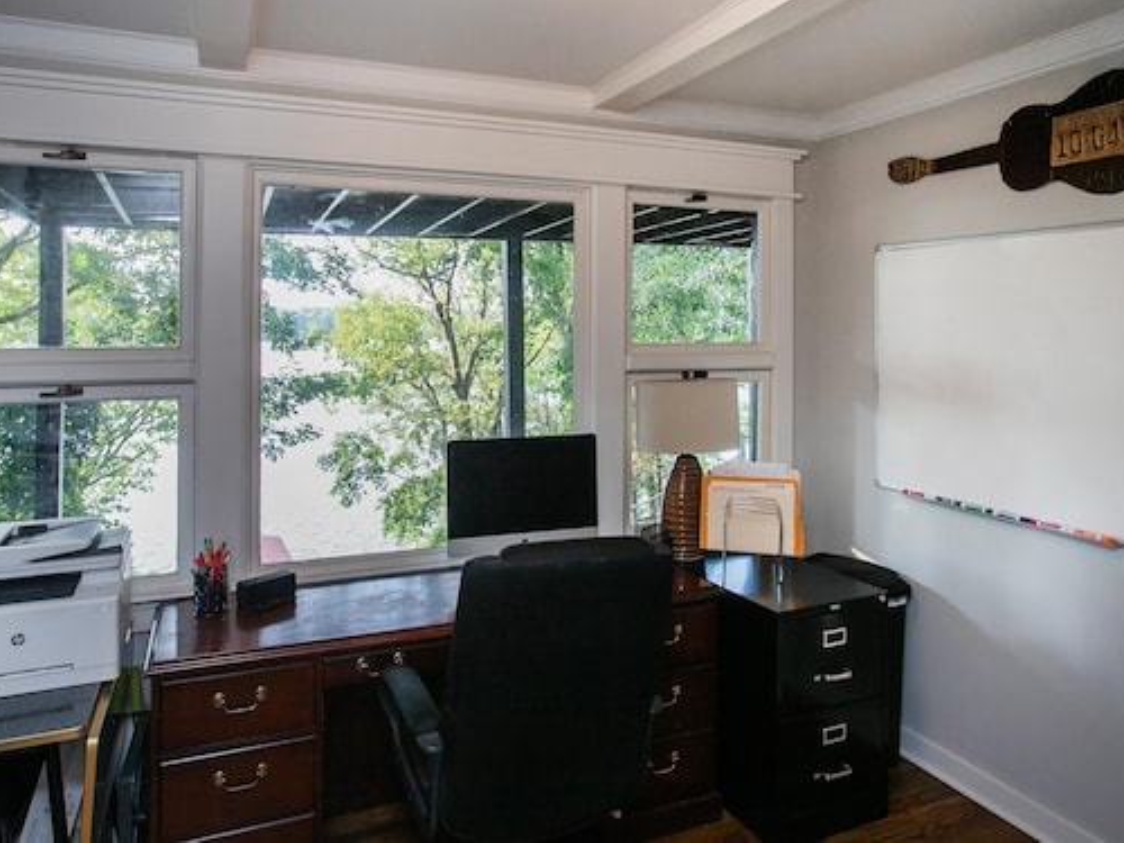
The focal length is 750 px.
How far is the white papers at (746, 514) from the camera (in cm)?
243.8
